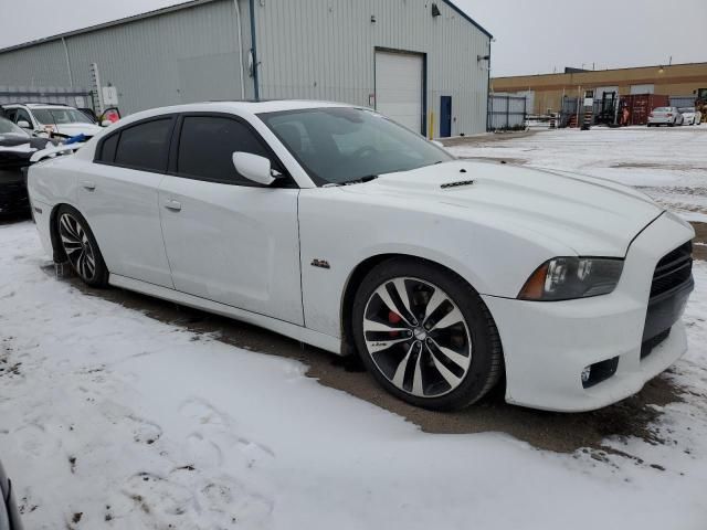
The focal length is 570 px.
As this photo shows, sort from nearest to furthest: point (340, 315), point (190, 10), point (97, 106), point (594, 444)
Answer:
point (594, 444) < point (340, 315) < point (190, 10) < point (97, 106)

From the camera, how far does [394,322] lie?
9.16 ft

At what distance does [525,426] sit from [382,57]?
877 inches

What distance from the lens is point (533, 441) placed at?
8.21ft

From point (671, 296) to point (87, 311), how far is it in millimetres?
3776

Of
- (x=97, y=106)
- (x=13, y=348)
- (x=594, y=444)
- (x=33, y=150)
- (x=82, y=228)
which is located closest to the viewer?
(x=594, y=444)

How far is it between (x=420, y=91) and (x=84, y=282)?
74.3ft

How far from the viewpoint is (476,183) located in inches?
118

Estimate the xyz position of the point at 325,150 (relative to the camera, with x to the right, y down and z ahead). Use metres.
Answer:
(-0.17, -0.67, 3.34)

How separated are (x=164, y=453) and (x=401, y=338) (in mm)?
1193

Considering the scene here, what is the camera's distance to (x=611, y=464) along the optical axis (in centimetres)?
233

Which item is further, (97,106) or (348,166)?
(97,106)

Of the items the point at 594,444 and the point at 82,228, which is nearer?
the point at 594,444

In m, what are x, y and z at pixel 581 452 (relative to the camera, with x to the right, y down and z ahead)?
(0.97, 0.80, 2.41)

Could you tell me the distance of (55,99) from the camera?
22.3 metres

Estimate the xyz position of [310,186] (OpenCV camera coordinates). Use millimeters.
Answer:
(-227, -421, 3025)

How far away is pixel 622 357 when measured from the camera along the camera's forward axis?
2.38 meters

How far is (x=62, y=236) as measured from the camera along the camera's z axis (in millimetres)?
4766

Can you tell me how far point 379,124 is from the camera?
3932 millimetres

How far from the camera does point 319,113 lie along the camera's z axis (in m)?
3.69

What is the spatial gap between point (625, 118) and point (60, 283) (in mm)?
41353

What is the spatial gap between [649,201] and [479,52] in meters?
28.2

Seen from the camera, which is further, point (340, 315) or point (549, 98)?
point (549, 98)
